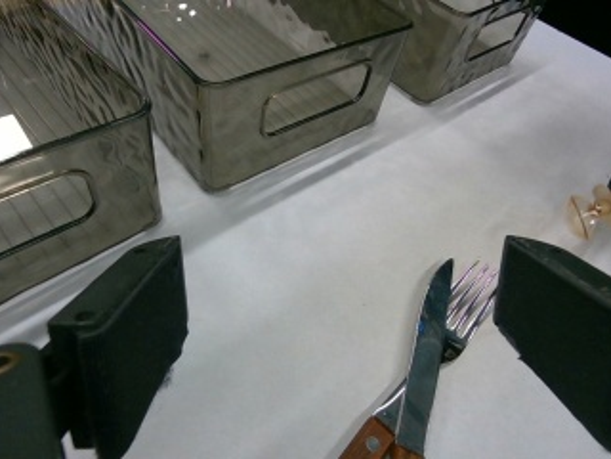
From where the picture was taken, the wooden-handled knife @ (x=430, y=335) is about 21 cm away.
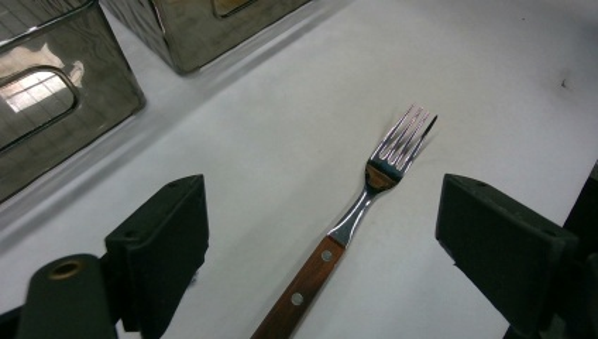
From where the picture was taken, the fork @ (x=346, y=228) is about 18 cm away.
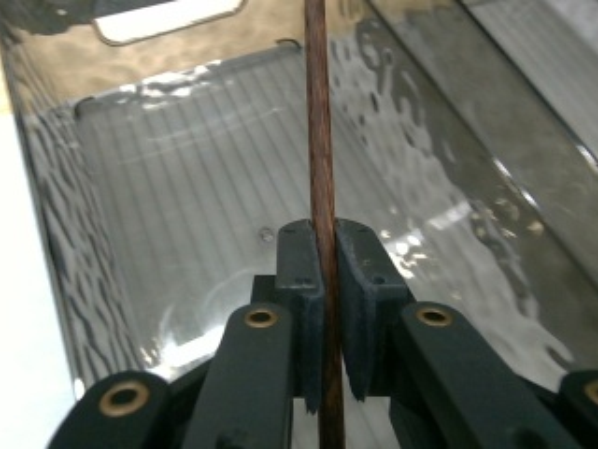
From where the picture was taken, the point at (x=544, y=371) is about 19 cm away.
